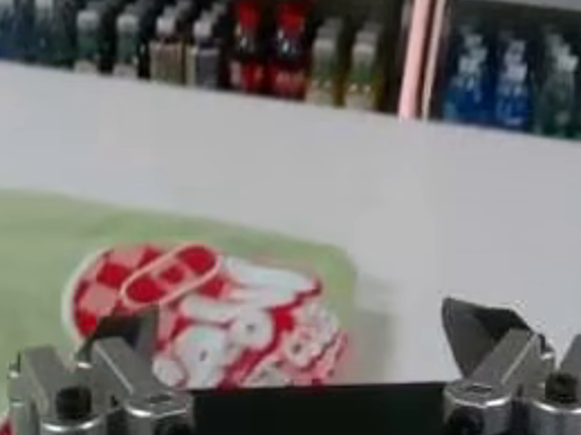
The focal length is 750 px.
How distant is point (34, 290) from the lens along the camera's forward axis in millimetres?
304

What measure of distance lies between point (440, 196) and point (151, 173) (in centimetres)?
15.2

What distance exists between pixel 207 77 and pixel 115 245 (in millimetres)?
1059

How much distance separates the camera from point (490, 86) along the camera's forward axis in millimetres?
1316

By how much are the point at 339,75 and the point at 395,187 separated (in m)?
0.964

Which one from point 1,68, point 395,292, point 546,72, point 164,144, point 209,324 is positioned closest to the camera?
point 209,324

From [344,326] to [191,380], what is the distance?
0.204 ft

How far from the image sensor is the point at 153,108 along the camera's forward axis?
0.460 metres

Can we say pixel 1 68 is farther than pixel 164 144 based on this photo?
Yes

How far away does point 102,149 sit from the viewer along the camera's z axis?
1.342 feet

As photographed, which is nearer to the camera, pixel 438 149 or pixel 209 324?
pixel 209 324

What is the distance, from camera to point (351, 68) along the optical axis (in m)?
1.340

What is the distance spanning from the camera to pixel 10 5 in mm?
1349

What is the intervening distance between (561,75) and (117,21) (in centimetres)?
78.5

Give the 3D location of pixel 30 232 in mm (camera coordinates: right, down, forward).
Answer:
(-114, 6, 332)

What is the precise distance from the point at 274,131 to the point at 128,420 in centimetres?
28.9

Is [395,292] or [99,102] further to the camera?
[99,102]

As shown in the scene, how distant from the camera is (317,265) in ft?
1.051

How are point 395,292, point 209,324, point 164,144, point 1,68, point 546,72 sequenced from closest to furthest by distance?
1. point 209,324
2. point 395,292
3. point 164,144
4. point 1,68
5. point 546,72

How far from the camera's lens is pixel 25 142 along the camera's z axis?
411mm

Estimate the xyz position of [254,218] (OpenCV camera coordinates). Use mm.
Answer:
(-17, 0, 360)

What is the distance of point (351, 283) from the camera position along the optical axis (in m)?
0.314

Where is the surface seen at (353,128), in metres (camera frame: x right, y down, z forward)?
(0.039, -0.054, 0.451)
